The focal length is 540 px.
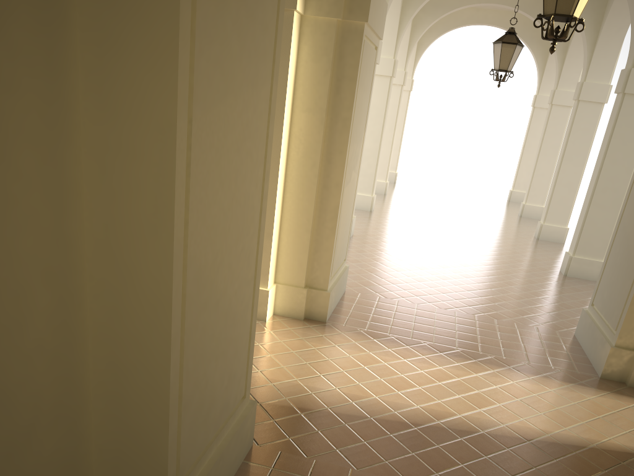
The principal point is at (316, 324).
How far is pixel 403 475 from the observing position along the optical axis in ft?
14.5

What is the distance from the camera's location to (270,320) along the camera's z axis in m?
7.12

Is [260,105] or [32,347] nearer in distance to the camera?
[32,347]

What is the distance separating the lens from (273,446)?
4.56 metres

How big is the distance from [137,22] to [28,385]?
158 centimetres

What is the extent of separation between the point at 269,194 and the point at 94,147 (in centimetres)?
419

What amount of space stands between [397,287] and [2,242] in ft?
24.8

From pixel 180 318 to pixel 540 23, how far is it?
1808 centimetres

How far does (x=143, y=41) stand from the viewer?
2188mm

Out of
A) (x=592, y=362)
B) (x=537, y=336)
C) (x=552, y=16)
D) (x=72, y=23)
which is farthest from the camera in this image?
(x=537, y=336)

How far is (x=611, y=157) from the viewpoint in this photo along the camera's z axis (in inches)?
413

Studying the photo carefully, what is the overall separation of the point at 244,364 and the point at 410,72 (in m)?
20.3

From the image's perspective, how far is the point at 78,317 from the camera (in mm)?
2636

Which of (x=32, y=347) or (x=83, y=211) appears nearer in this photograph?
(x=32, y=347)

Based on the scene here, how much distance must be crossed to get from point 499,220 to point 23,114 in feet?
54.5

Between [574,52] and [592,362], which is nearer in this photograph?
[592,362]

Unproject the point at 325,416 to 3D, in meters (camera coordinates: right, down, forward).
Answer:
(0.08, 0.86, 5.09)

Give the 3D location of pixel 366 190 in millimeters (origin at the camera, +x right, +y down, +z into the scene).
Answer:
(1406, -3824, 15489)

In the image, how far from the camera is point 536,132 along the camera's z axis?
20.9m

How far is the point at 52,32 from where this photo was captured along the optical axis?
2101 mm

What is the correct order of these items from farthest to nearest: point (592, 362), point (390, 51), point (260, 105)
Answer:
point (390, 51)
point (592, 362)
point (260, 105)

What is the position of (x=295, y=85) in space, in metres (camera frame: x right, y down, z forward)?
(-0.25, -2.77, 6.29)

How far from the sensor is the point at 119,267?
2574 millimetres
